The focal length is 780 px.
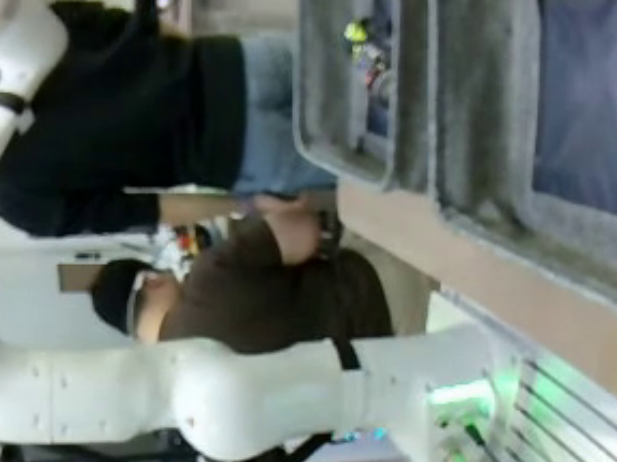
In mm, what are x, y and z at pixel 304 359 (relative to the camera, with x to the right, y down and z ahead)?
(-4, 149, 905)

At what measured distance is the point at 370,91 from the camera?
929 mm

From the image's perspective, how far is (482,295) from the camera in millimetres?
713

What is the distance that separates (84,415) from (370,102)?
497 mm

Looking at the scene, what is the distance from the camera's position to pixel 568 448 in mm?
801

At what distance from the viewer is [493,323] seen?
95.3 centimetres

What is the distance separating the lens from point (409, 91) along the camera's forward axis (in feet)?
2.251

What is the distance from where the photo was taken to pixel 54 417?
84.5 cm

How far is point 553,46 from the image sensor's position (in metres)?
0.585

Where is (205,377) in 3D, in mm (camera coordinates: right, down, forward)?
(-113, 161, 854)

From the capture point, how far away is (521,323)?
653mm

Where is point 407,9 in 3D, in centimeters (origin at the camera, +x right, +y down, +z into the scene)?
(8.9, -19.3, 66.6)

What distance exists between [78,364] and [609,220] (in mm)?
605

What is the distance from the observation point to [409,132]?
2.293 feet
